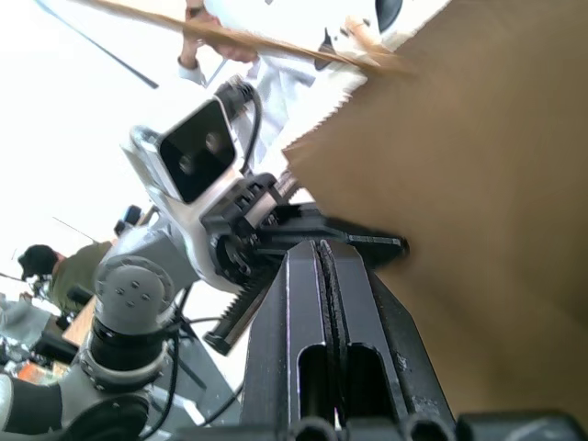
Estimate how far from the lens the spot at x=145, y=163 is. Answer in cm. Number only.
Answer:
15.8
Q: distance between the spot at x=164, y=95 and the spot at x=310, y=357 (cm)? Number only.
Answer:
14.1
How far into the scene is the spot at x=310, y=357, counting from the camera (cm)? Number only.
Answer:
6.1
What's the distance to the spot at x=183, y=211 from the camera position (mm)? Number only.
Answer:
178
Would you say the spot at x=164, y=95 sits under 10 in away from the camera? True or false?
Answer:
true
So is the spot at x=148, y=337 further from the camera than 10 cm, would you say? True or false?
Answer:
true
